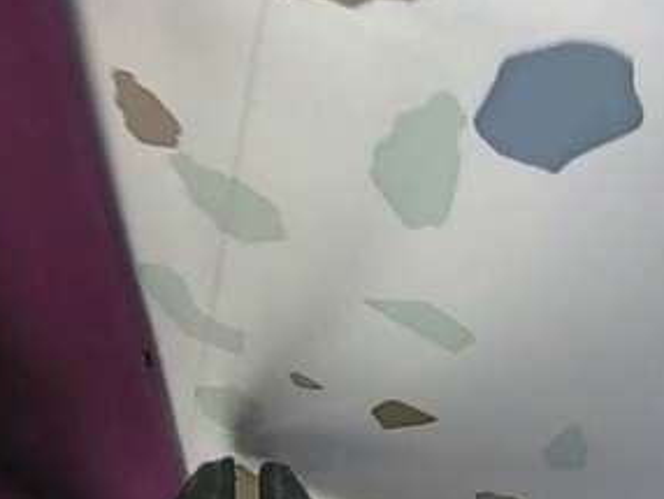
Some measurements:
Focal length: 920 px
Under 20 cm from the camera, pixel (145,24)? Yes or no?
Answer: yes
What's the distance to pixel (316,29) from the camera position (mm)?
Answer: 95 mm or so.
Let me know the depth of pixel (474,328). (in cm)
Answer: The camera is 10.9 cm from pixel (474,328).
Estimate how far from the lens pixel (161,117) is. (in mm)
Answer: It's roughly 113 mm from the lens.
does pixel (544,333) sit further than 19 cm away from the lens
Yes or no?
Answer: no
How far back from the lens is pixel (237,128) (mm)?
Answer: That's 108 mm.
